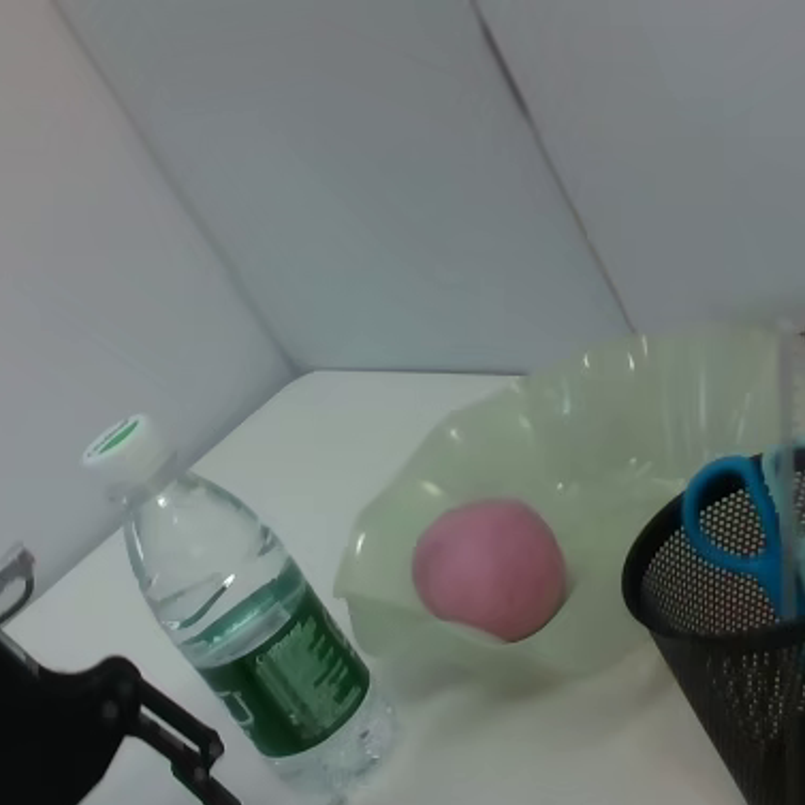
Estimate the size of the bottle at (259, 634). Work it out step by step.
Real span ~ 18.0 cm
Opposite edges: (106, 431), (364, 774)
Span in the image = sqrt((364 - 106)**2 + (774 - 431)**2) = 429 px
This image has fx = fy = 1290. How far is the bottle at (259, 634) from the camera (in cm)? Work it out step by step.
Depth = focal length * real span / span in the image = 1290 * 18.0 / 429 = 54.1 cm
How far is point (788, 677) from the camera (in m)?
0.335
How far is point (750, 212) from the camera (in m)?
0.563
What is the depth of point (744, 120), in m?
0.531
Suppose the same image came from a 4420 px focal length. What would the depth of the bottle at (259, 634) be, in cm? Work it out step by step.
Depth = focal length * real span / span in the image = 4420 * 18.0 / 429 = 185.5 cm
